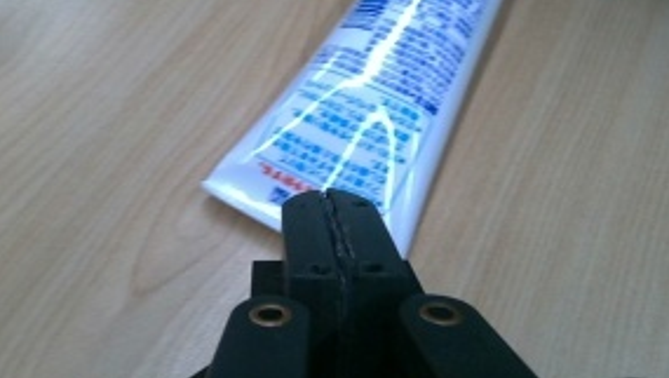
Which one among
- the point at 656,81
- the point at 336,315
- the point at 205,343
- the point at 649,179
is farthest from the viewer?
the point at 656,81

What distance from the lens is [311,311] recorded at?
0.245ft

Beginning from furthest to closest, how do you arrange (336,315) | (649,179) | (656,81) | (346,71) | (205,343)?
(656,81) > (649,179) > (346,71) > (205,343) > (336,315)

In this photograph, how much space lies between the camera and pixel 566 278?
0.15 meters

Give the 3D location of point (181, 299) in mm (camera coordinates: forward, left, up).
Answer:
(135, 42, -30)

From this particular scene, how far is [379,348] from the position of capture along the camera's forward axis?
77 mm

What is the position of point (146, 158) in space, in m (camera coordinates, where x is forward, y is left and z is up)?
(0.155, 0.059, 0.010)

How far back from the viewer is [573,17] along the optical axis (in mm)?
209

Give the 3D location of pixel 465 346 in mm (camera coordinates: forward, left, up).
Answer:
(65, -16, -20)

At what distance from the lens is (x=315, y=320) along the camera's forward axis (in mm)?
75

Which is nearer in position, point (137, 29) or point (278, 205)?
point (278, 205)

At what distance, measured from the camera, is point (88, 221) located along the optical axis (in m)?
0.14

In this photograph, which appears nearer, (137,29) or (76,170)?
(76,170)

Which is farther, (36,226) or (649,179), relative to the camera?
(649,179)

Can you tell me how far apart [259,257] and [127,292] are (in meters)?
0.04

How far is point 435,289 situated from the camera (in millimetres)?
145

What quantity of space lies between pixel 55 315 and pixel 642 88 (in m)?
0.20

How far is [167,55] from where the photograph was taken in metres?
0.18

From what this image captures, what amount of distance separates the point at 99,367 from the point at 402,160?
97mm

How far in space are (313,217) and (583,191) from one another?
111 mm

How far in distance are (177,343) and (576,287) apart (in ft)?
0.37

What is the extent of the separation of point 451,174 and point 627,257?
5.4 cm

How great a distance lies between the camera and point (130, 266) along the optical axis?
137mm
